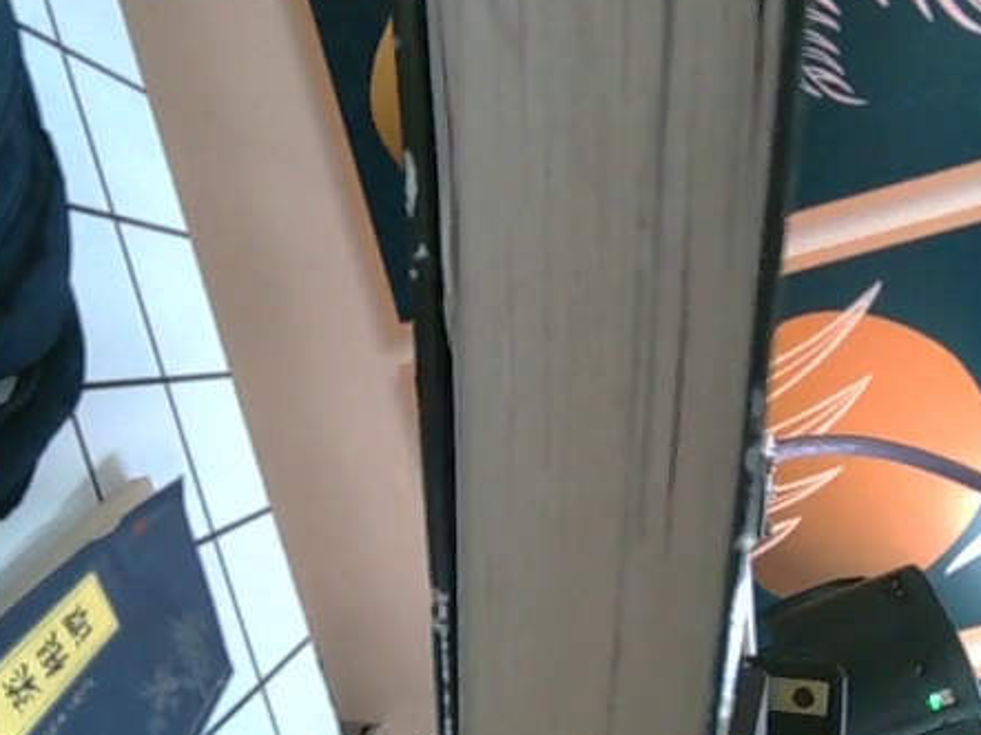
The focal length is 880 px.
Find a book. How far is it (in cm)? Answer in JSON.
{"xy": [596, 100], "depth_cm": 4.6}
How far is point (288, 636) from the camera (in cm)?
61.7
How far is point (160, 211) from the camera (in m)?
0.581
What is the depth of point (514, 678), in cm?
5.7
